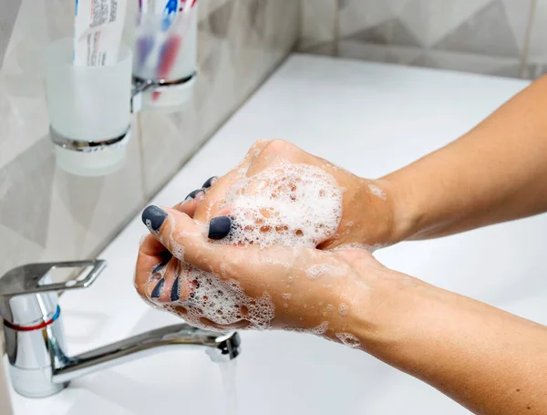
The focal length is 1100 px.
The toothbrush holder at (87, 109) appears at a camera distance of 76 centimetres.
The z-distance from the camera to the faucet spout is 78 centimetres.
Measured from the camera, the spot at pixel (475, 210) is 85 centimetres away.
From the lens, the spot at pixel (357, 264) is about 71 centimetres away.
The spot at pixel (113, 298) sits 91 centimetres from the camera.
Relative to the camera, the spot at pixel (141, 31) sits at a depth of 82 centimetres.
